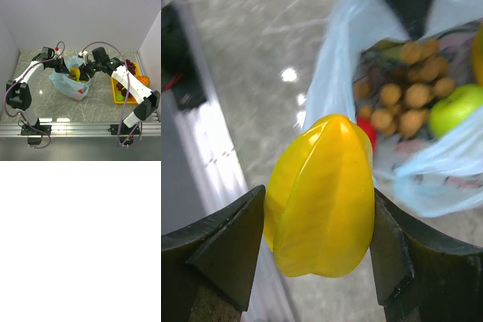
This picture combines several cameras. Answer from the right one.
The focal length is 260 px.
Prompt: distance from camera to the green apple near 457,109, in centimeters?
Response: About 30.8 centimeters.

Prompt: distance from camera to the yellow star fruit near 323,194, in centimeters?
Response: About 11.7 centimeters.

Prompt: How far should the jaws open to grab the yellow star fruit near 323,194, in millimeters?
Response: Roughly 54 millimeters.

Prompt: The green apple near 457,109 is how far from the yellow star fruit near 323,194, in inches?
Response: Roughly 10.2 inches.

